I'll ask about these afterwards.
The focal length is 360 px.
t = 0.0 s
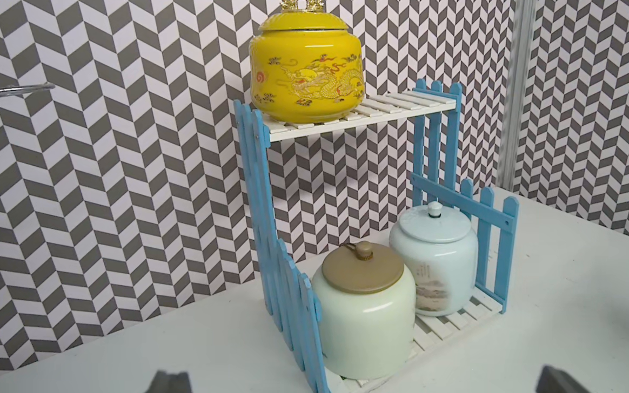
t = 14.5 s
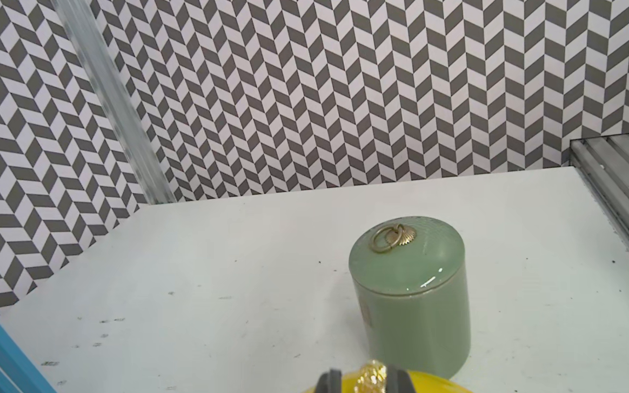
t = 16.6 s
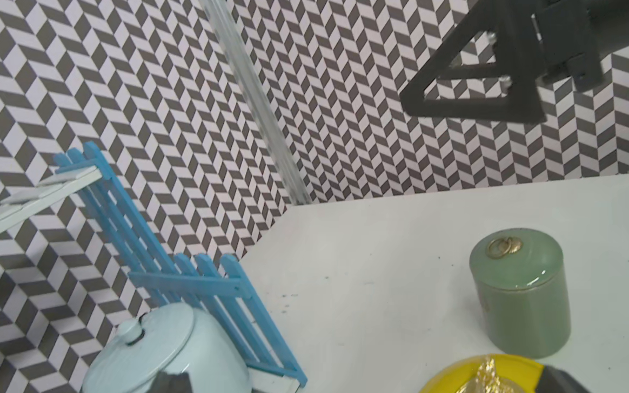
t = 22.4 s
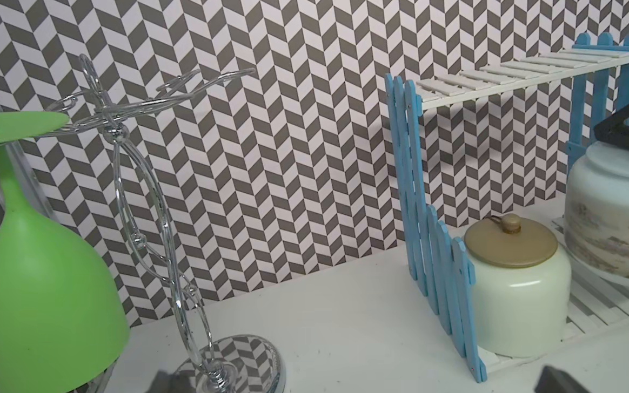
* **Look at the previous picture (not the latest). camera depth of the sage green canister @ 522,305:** 30 cm
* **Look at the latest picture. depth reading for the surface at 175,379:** 9 cm
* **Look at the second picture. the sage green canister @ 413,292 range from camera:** 22 cm
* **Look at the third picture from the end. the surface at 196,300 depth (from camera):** 41 cm
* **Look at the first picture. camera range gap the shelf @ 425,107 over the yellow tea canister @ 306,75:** 10 cm
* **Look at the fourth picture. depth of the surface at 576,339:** 40 cm
